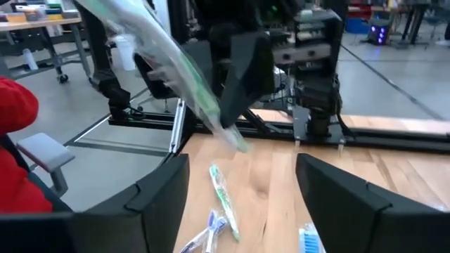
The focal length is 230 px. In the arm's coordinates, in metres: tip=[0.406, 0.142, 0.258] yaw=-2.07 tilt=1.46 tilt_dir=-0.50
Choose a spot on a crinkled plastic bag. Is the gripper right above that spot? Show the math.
Crinkled plastic bag: pixel (127, 15)
Where the gripper would land: below the image
Gap right in the image ~ -0.048 m
Gap up in the image ~ 0.017 m
Image right, in the arm's axes = (cos(yaw), sin(yaw)) = (cos(-2.07), sin(-2.07)) = (-0.479, -0.878)
Image up, in the arm's axes = (-sin(yaw), cos(yaw)) = (0.878, -0.479)
Move = gap right * image right + gap up * image up = -0.048 * (-0.479, -0.878) + 0.017 * (0.878, -0.479) = (0.038, 0.034) m
Target = tip + move = (0.406, 0.142) + (0.038, 0.034) = (0.444, 0.176) m
Distance to move = sqrt(0.038**2 + 0.034**2) = 0.051 m
Lined up (within 0.02 m)? 0.051 >= 0.02, so no
